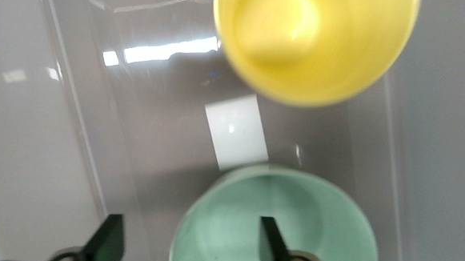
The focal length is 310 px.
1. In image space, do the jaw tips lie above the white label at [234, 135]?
No.
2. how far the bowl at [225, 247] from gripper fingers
It's 7.7 cm.
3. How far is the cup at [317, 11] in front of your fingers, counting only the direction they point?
The cup at [317, 11]: 3.6 cm.
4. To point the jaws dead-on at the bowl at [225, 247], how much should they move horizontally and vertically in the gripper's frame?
To line the gripper up with the bowl at [225, 247] in its own frame, it should move 2.1 cm right and 3.7 cm down.
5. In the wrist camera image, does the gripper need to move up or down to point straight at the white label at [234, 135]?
It has to go up to point at the white label at [234, 135].
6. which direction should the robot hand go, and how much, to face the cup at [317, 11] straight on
Move the gripper 7.5 cm right and 12.8 cm up.
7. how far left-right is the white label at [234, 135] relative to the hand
That's 2.7 cm right.
